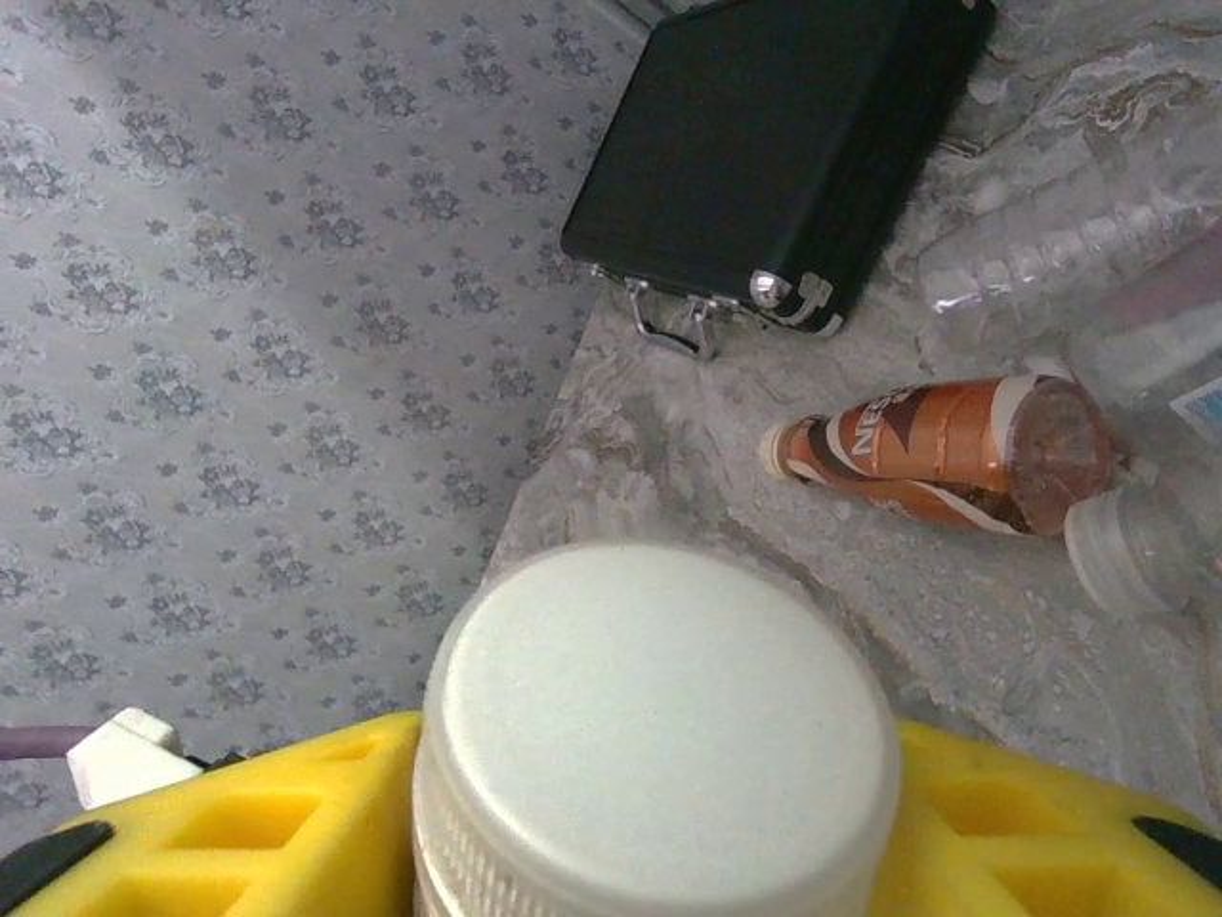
| gripper opening for the orange-brown bottle @ 986,453 | 2.1 in |
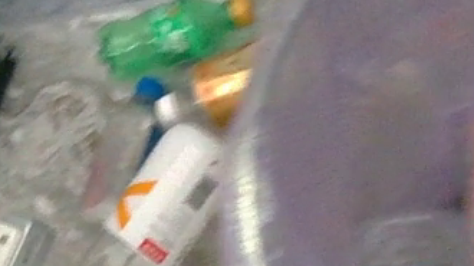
| gripper opening for the white-labelled bottle @ 168,203 | 2.7 in |
